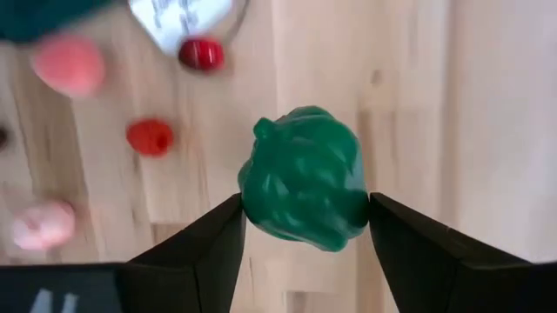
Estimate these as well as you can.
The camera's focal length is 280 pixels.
In a Cartesian frame with y pointing up over the image, would subtracting the y of the red cherry seen at column 202, row 51 from the y of the glossy green toy pepper seen at column 300, row 176 give a positive or negative number?
Answer: negative
Sweeping the gripper from the image's left edge toward its right edge, which object does it meet first, the glossy green toy pepper seen at column 300, row 176 or the red cherry seen at column 202, row 51?
Answer: the red cherry
To push the glossy green toy pepper seen at column 300, row 176 toward the red cherry seen at column 202, row 51, should I put my hand on the left or right side of the glossy green toy pepper seen at column 300, row 176, as seen from the camera?
Answer: right
Suppose the glossy green toy pepper seen at column 300, row 176 were placed in the red cherry seen at column 202, row 51's spot. Would it appear larger in the camera image than it does now?
Answer: no
Pulled directly away from the camera, would the red cherry seen at column 202, row 51 lead the way ahead of the glossy green toy pepper seen at column 300, row 176?
Answer: yes
